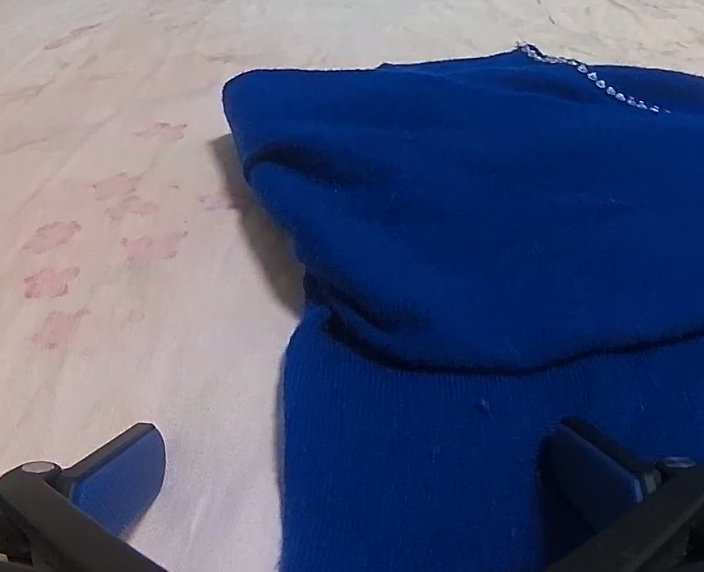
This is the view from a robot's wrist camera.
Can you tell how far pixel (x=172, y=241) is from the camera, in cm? about 21.0 cm
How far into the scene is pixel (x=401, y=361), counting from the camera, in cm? about 16.5 cm
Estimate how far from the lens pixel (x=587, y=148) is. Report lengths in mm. about 231 mm
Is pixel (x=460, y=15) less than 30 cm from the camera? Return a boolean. false
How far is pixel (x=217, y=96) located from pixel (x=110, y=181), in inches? about 3.4 in
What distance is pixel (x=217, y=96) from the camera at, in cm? about 29.9 cm
